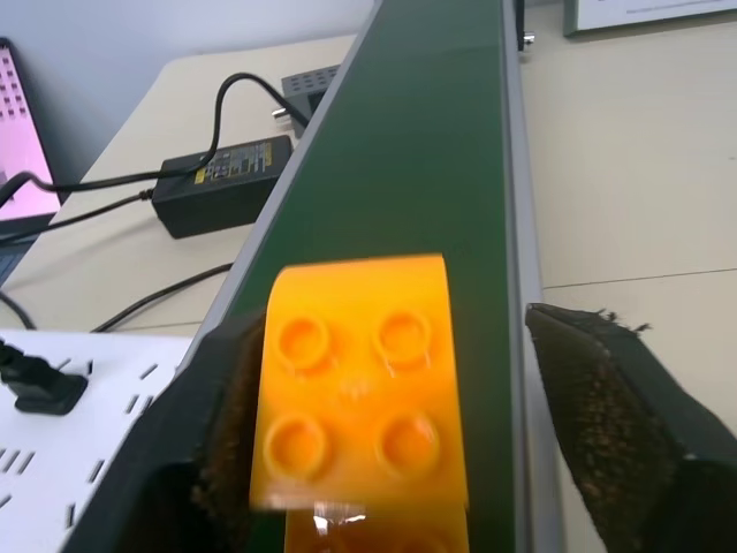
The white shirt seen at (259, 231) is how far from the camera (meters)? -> I can't see the white shirt here.
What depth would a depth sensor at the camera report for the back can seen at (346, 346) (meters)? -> I'd need a view that shows the back can, and this one doesn't.
Which is the more faraway one, the point at (15, 76) or the black power brick? -> the point at (15, 76)
